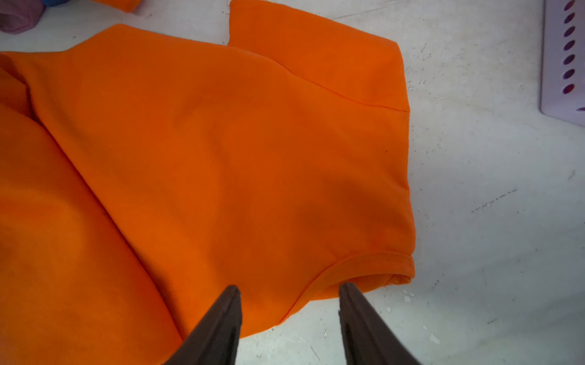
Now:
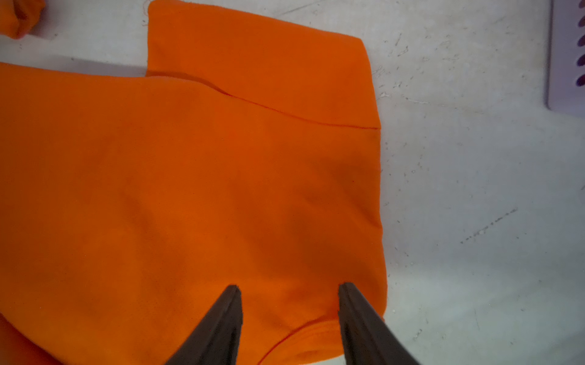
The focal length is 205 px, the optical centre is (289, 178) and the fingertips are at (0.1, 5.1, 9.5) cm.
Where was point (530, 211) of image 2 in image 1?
[528, 192]
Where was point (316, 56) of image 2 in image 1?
[362, 52]
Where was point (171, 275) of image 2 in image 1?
[243, 204]
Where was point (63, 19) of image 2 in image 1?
[158, 3]
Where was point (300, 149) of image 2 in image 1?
[346, 120]
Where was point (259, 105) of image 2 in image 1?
[315, 83]
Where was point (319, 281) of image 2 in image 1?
[360, 225]
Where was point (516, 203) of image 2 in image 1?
[517, 185]
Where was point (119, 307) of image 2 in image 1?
[202, 224]
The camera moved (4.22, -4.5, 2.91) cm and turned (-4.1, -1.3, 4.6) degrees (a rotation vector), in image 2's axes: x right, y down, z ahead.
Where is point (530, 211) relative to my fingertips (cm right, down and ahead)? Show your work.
In image 1: (528, 192)
Lens distortion: small
Corrected for the turn = (528, 192) rotated by (4.1, 1.3, -4.6) degrees = (539, 158)
Shift in y = 158 - 211 = -53 px
Pixels from centre = 158 - 178 = -20 px
Depth = (focal length × move down - pixels from centre × move ahead) / shift = (205 × (-4.5) - (-20) × 2.91) / (-53) = (-922.5 - (-58.2)) / (-53) = -864.3 / (-53) = 16.3 cm
Right of the camera ≈ 19.3 cm
Down from the camera ≈ 2.5 cm
Offset = (right, down, depth) - fingertips = (19.3, 2.5, 16.3) - (0.1, 5.1, 9.5) = (19.2, -2.6, 6.8) cm
Between the fingers? no
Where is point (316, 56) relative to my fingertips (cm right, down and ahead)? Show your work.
In image 1: (362, 52)
Lens distortion: small
Corrected for the turn = (362, 52) rotated by (4.1, 1.3, -4.6) degrees = (359, 24)
Shift in x = 359 - 316 = 43 px
Pixels from centre = 359 - 289 = 70 px
Depth = (focal length × move right - pixels from centre × move ahead) / shift = (205 × 4.22 - 70 × 2.91) / 43 = (865.1 - 203.7) / 43 = 661.4 / 43 = 15.4 cm
Right of the camera ≈ 2.1 cm
Down from the camera ≈ -8.5 cm
Offset = (right, down, depth) - fingertips = (2.1, -8.5, 15.4) - (0.1, 5.1, 9.5) = (2.0, -13.6, 5.9) cm
Between the fingers? no
